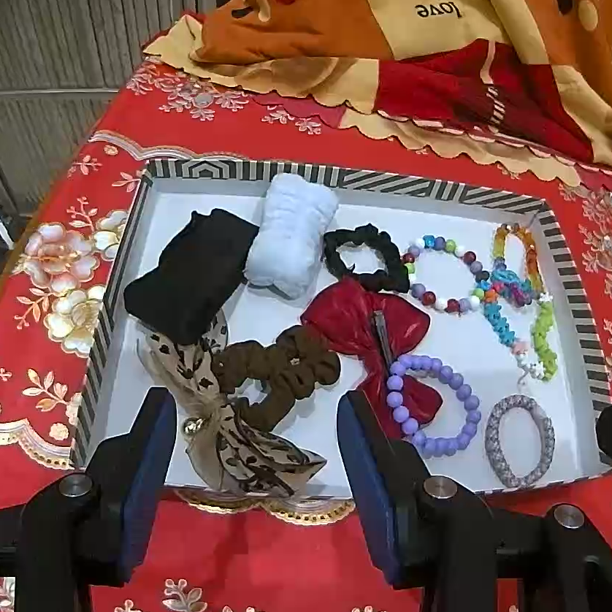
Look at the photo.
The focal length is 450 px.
I want a half-size crop that includes the part of the black cloth at <190, 274>. Which half do I discard, right or left?
[a] right [b] left
Answer:
a
Which of the leopard bow at <238, 447> or the red bow at <366, 323> would come nearer the other if slid rightward in the camera's view?
[a] the leopard bow [b] the red bow
Answer:
a
Compared with the left side of the image, does the right side show less or more of the black cloth at <190, 274>?
[a] less [b] more
Answer:
a
Suppose the image were accidentally flipped horizontally. Would the red bow at <366, 323> then show up to the left or right of the leopard bow at <238, 447>?
[a] left [b] right
Answer:
a
